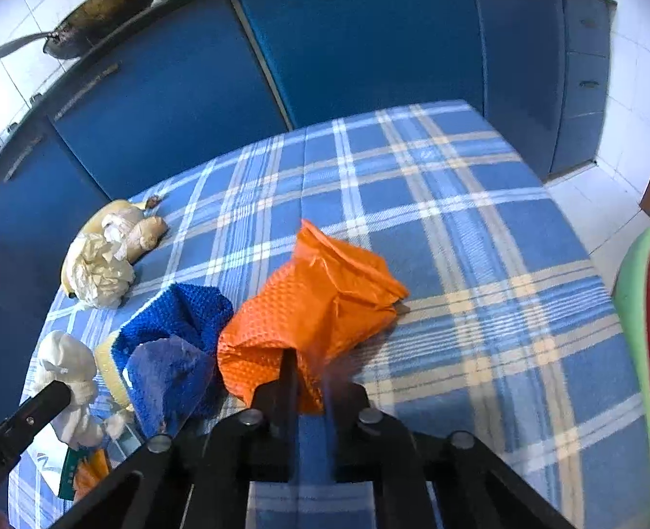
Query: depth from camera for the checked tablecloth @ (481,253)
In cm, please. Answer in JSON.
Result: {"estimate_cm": 15.3}
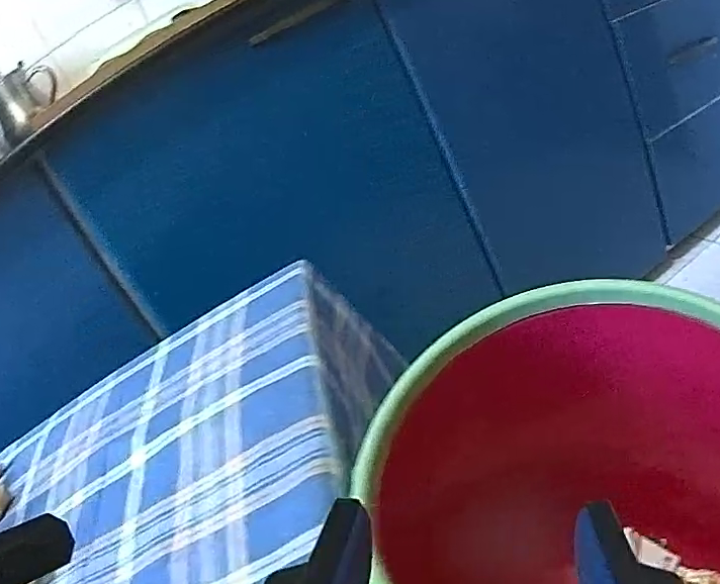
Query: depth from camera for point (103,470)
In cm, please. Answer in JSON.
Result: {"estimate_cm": 42.9}
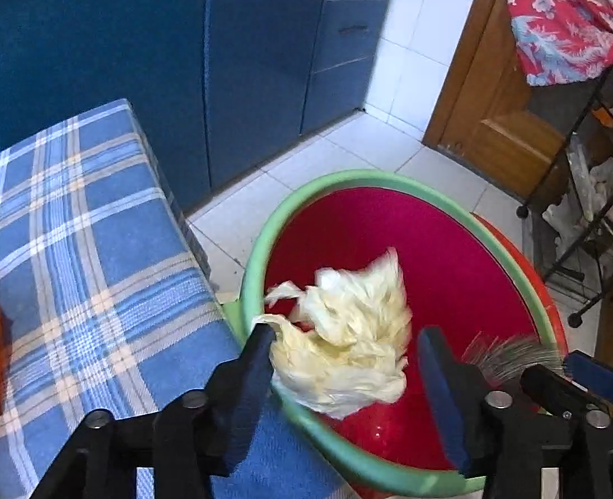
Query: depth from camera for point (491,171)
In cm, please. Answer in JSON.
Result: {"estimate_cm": 115.4}
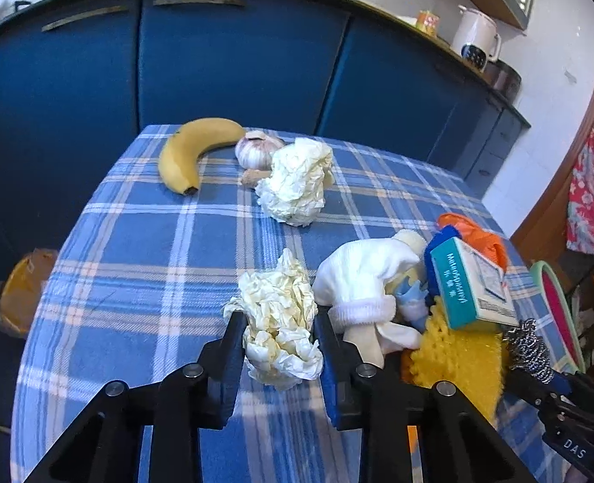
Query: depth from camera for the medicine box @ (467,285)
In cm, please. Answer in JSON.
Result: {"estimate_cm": 11.7}
